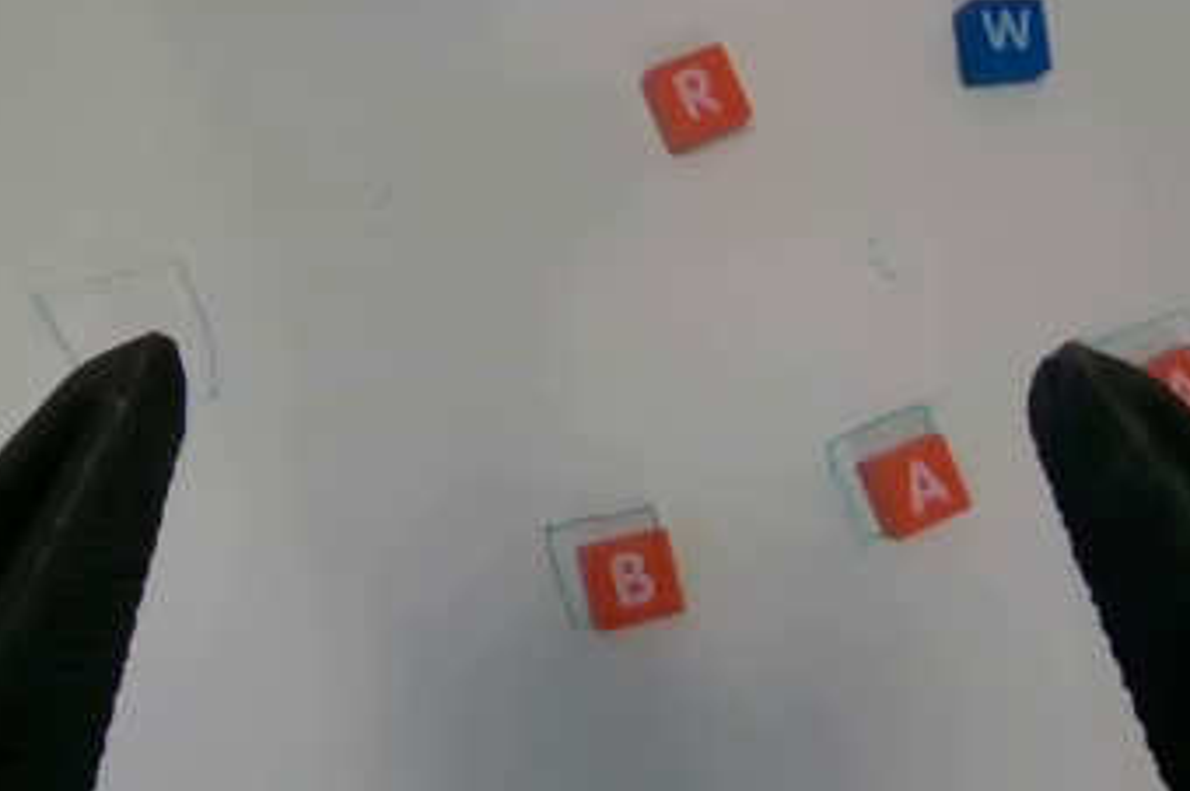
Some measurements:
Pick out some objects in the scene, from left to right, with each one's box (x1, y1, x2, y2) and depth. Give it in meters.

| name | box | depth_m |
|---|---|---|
| red letter cube | [578, 528, 686, 630] | 0.383 |
| red letter cube | [644, 46, 752, 154] | 0.404 |
| red letter cube | [858, 434, 973, 539] | 0.404 |

